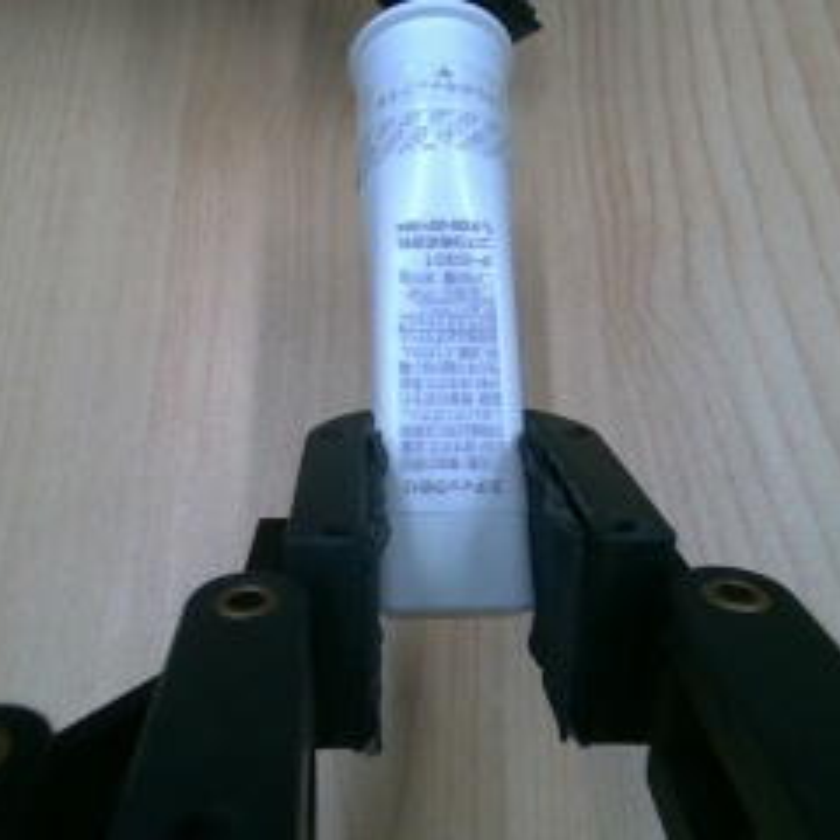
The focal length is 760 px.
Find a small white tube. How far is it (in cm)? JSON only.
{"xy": [432, 50], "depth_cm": 10.1}
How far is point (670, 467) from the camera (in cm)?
14.4
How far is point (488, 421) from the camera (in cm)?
9.3
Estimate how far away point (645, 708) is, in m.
0.075
